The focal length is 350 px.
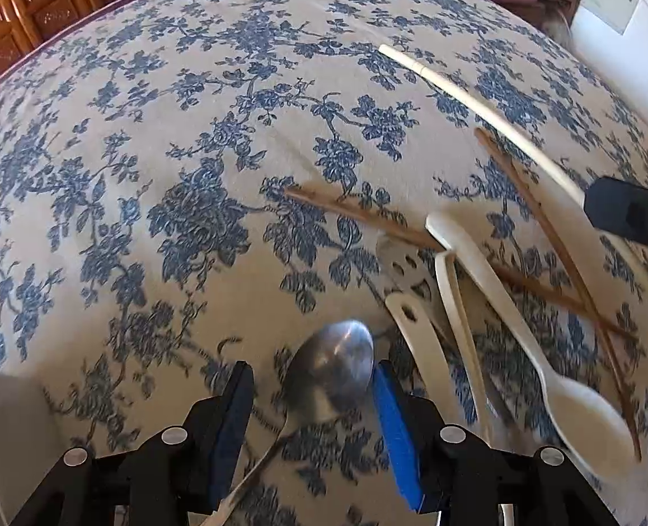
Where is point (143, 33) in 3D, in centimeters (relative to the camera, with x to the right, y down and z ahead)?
(-18.8, -24.9, 26.9)

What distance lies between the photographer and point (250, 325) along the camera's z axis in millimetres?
138

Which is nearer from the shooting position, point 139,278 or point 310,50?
point 139,278

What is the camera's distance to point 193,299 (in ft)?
0.468

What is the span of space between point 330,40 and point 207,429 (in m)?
0.274

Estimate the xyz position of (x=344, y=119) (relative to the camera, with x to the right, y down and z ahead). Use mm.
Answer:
(13, -85, 191)

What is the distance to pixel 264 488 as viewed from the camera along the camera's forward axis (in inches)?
4.30

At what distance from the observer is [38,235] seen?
0.527ft

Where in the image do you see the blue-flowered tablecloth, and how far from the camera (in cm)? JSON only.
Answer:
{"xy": [158, 144], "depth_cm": 18.6}

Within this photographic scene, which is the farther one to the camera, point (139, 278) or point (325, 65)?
point (325, 65)

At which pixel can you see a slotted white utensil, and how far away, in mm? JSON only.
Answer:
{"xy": [405, 266], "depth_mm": 149}

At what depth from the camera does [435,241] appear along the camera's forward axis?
154 mm

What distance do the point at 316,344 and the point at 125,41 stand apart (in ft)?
1.209

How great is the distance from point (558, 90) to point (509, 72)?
0.164 feet

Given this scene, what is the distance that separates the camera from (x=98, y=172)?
17.9cm

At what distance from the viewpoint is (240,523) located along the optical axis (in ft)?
0.335

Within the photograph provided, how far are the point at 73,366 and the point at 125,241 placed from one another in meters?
0.070

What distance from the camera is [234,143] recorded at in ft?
0.600

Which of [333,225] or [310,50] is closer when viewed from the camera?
[333,225]

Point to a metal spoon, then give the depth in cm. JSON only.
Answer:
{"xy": [329, 370], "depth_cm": 12.4}
